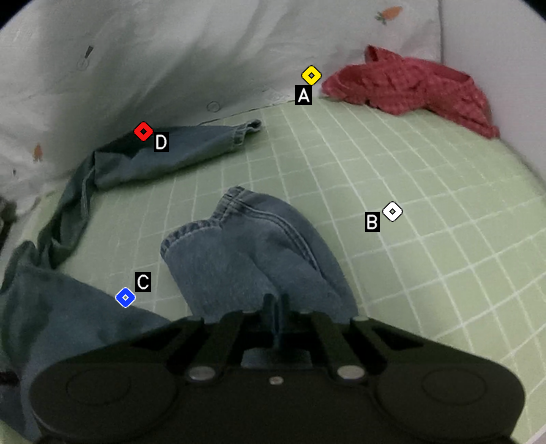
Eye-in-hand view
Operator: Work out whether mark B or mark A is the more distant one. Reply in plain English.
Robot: Comparing how far mark B and mark A are from the camera, the farther is mark A.
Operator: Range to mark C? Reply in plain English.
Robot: The picture puts mark C at a depth of 23.5 centimetres.
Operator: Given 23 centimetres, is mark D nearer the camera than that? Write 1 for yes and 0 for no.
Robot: 0
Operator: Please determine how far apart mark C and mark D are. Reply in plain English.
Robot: The segment joining mark C and mark D has a length of 34.6 centimetres.
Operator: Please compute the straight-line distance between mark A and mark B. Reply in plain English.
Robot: Mark A and mark B sit about 35.9 centimetres from each other.
